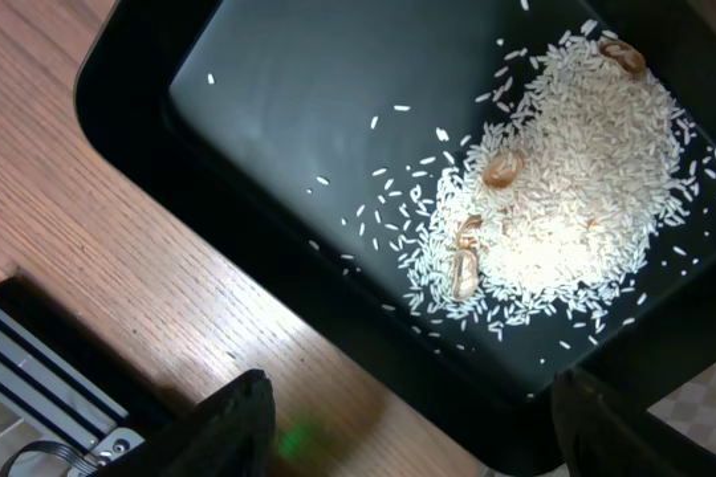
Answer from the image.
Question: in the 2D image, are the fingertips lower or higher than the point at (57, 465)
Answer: Higher.

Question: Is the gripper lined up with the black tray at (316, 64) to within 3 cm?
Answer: No.

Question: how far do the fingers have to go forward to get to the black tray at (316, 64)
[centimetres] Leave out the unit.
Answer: 13.6

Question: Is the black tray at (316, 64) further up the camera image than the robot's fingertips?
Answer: Yes.

